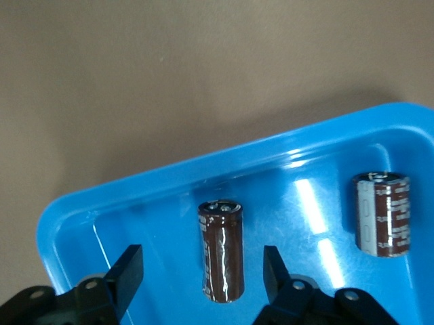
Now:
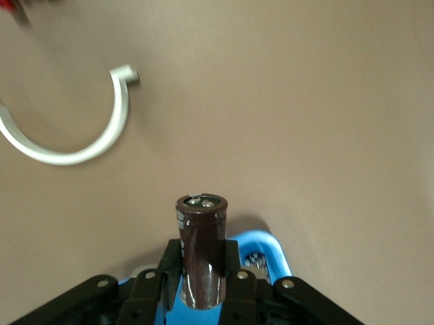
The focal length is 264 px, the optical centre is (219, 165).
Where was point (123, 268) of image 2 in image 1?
[99, 174]
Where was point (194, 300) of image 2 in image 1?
moved
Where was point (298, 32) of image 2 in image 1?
out of view
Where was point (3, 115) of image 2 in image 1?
out of view
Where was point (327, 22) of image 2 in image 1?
out of view
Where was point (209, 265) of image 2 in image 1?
moved
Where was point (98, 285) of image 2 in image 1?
on the gripper
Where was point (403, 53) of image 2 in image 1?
out of view
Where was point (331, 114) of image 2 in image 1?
out of view
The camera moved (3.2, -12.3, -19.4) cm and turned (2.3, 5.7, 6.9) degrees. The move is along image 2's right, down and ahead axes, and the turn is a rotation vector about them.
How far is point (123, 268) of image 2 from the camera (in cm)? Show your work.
In image 1: (99, 174)
Lens distortion: small
With the camera's turn undone = (99, 174) rotated by (-2.3, -5.7, -6.9) degrees = (68, 202)
Disparity in y = 202 - 268 = -66 px
Pixels from centre = 202 - 165 = 37 px
Depth = (focal length · move down - pixels from centre · move ahead) / disparity = (264 · (-12.3) - 37 · (-19.4)) / (-66) = (-3247.2 - (-717.8)) / (-66) = -2529.4 / (-66) = 38.3 cm
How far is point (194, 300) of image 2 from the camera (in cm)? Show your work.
In image 1: it moved, so can't triangulate
Depth by eye ≈ 14.8 cm
